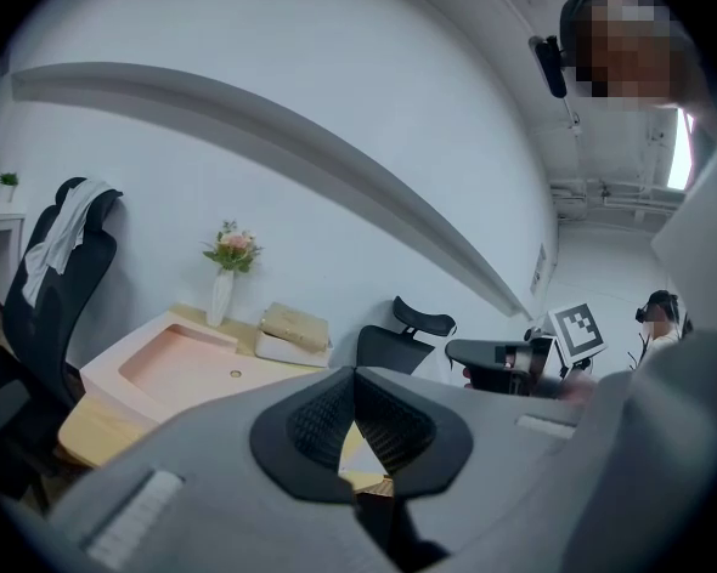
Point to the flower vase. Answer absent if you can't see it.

[222, 290]

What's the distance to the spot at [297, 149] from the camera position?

Roughly 0.590 m.

